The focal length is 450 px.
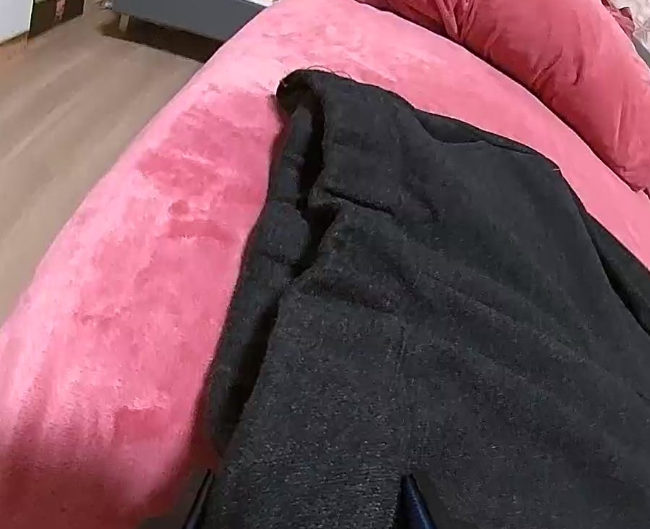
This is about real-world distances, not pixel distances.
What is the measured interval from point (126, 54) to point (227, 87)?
46.23 inches

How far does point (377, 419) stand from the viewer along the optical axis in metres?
0.122

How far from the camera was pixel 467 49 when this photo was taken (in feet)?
2.570

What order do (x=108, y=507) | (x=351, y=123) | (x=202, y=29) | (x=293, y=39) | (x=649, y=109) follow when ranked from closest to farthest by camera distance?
(x=108, y=507) → (x=351, y=123) → (x=293, y=39) → (x=649, y=109) → (x=202, y=29)

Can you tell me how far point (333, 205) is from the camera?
0.192m

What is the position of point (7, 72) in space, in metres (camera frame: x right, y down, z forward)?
(-0.849, -0.595, 0.921)

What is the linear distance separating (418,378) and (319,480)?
6.0 centimetres

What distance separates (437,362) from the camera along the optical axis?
0.509ft

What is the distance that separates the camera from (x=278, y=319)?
0.146 m

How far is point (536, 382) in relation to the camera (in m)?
0.167

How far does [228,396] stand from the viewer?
133 millimetres

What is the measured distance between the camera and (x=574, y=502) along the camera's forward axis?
0.467ft

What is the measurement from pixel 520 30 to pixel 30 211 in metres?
0.962

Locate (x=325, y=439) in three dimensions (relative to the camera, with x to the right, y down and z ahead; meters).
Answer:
(0.000, 0.046, 0.111)

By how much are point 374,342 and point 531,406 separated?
7.3 centimetres

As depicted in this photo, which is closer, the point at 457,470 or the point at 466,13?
the point at 457,470

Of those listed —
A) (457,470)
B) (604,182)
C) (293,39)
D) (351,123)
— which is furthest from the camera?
(604,182)

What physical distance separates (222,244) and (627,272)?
0.334 m

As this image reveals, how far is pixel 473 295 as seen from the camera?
0.190m

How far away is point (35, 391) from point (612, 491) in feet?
0.776

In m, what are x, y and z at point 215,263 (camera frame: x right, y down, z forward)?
(-0.045, -0.001, 0.178)

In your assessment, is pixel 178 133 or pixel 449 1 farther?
pixel 449 1

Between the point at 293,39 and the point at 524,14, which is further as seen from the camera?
the point at 524,14
